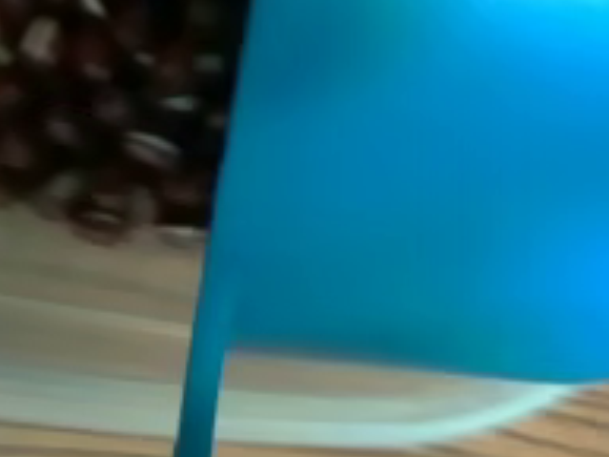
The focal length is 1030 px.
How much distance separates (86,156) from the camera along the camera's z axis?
0.124 meters

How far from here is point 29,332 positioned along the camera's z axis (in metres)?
0.191

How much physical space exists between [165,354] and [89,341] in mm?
17

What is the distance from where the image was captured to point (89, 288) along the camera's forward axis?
0.192m

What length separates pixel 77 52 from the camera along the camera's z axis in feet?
0.386

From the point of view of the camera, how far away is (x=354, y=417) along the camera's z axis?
0.237m

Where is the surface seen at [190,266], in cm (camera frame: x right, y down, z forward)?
(-2.3, 0.7, 19.8)

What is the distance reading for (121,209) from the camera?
5.15 inches

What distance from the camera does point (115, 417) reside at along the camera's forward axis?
8.25 inches

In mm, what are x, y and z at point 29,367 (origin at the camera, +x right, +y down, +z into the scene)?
(-54, 27, 195)

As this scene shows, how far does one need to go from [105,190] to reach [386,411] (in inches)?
5.09

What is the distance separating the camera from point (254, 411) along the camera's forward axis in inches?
8.79

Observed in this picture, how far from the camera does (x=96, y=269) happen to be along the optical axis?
190 millimetres

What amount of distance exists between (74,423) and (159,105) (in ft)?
0.341

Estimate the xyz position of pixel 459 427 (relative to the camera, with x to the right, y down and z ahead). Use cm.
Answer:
(3.7, 4.8, 25.3)
